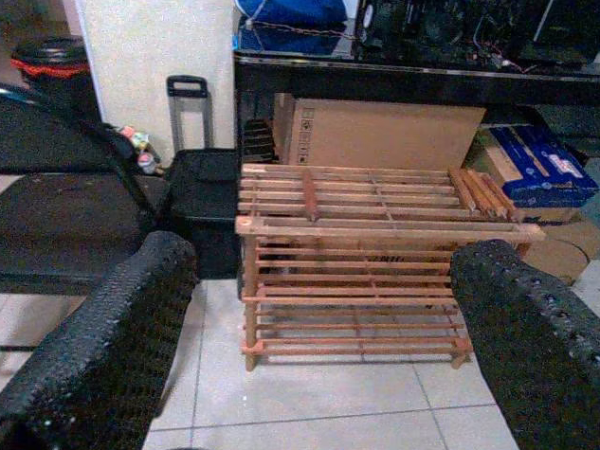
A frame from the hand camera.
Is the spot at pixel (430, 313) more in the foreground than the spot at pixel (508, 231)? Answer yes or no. no
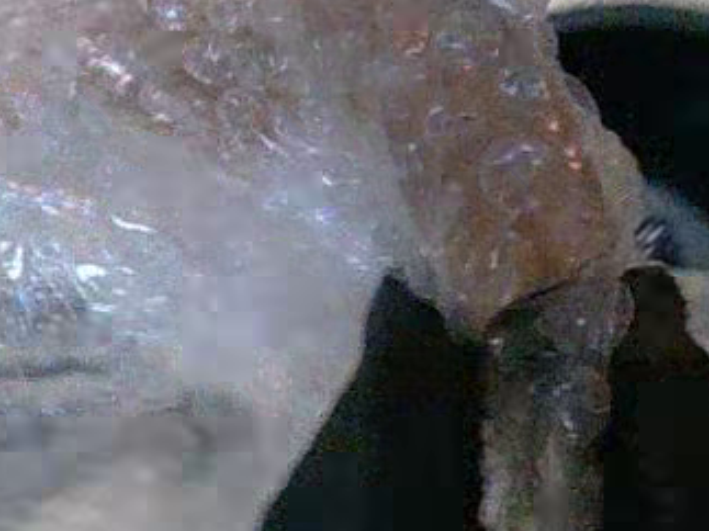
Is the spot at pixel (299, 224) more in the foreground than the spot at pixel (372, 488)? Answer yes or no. no
